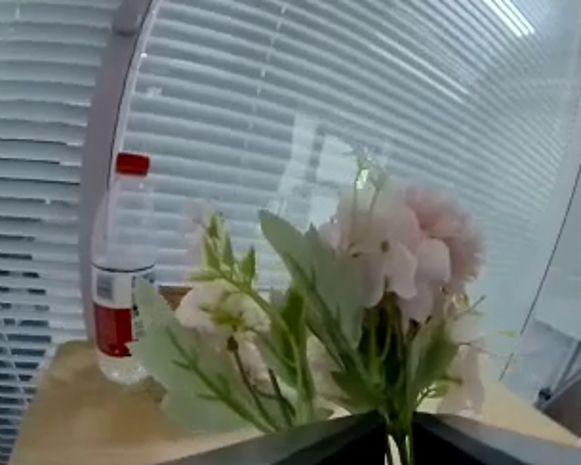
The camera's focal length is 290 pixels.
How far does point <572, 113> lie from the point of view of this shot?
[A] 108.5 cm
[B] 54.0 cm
B
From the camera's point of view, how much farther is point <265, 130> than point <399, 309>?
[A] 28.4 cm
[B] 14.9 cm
A
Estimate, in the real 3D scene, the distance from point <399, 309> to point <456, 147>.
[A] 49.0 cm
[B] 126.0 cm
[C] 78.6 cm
A
